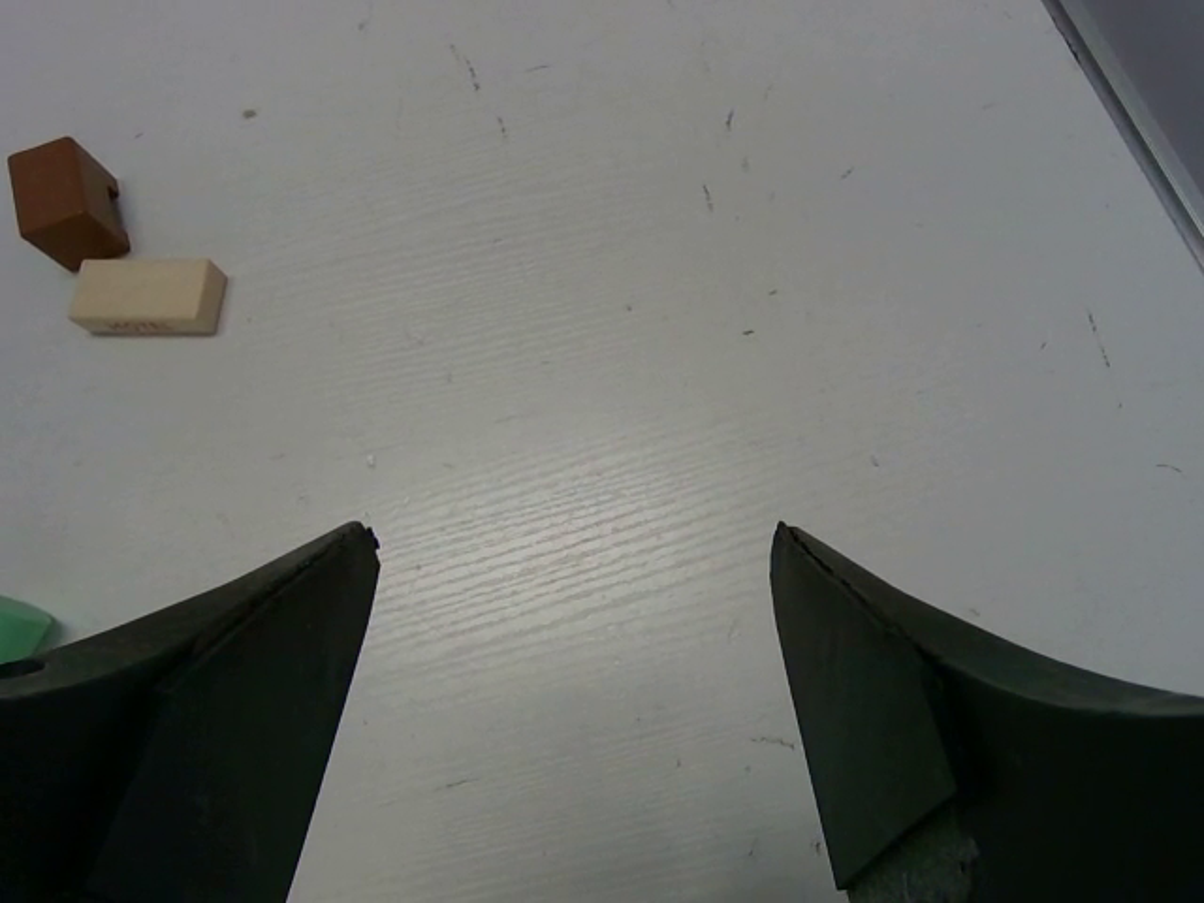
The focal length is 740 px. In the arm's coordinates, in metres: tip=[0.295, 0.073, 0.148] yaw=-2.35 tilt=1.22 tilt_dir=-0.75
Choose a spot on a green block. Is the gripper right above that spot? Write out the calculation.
Green block: at (27, 625)
Where the gripper would land: (614, 623)
Offset right in the picture ≈ -0.219 m
Offset up in the picture ≈ -0.004 m
Picture right, in the arm's axes = (cos(yaw), sin(yaw)) = (cos(-2.35), sin(-2.35)) = (-0.703, -0.711)
Picture up, in the arm's axes = (-sin(yaw), cos(yaw)) = (0.711, -0.703)
Move = offset right × picture right + offset up × picture up = -0.219 × (-0.703, -0.711) + (-0.004) × (0.711, -0.703) = (0.151, 0.159) m
Goal = tip + move = (0.295, 0.073) + (0.151, 0.159) = (0.446, 0.232) m
Distance to move = √(0.151² + 0.159²) = 0.219 m
Lined up (within 0.02 m)? 0.219 ≥ 0.02, so no
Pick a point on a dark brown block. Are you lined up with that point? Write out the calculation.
Dark brown block: at (64, 196)
Where the gripper would land: (614, 623)
Offset right in the picture ≈ -0.236 m
Offset up in the picture ≈ 0.178 m
Picture right, in the arm's axes = (cos(yaw), sin(yaw)) = (cos(-2.35), sin(-2.35)) = (-0.703, -0.711)
Picture up, in the arm's axes = (-sin(yaw), cos(yaw)) = (0.711, -0.703)
Move = offset right × picture right + offset up × picture up = -0.236 × (-0.703, -0.711) + 0.178 × (0.711, -0.703) = (0.292, 0.043) m
Goal = tip + move = (0.295, 0.073) + (0.292, 0.043) = (0.587, 0.116) m
Distance to move = √(0.292² + 0.043²) = 0.295 m
Lined up (within 0.02 m)? 0.295 ≥ 0.02, so no
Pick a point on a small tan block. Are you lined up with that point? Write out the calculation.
Small tan block: at (123, 296)
Where the gripper would land: (614, 623)
Offset right in the picture ≈ -0.213 m
Offset up in the picture ≈ 0.137 m
Picture right, in the arm's axes = (cos(yaw), sin(yaw)) = (cos(-2.35), sin(-2.35)) = (-0.703, -0.711)
Picture up, in the arm's axes = (-sin(yaw), cos(yaw)) = (0.711, -0.703)
Move = offset right × picture right + offset up × picture up = -0.213 × (-0.703, -0.711) + 0.137 × (0.711, -0.703) = (0.247, 0.055) m
Goal = tip + move = (0.295, 0.073) + (0.247, 0.055) = (0.542, 0.128) m
Distance to move = √(0.247² + 0.055²) = 0.253 m
Lined up (within 0.02 m)? 0.253 ≥ 0.02, so no
